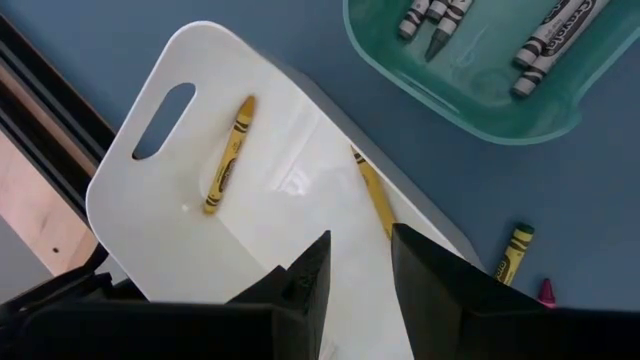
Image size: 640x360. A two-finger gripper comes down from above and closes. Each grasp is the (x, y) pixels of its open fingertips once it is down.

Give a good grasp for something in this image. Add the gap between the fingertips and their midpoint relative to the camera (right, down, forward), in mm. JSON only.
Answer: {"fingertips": [[485, 240], [543, 259]], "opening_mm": 31, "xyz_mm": [107, 37, 181]}

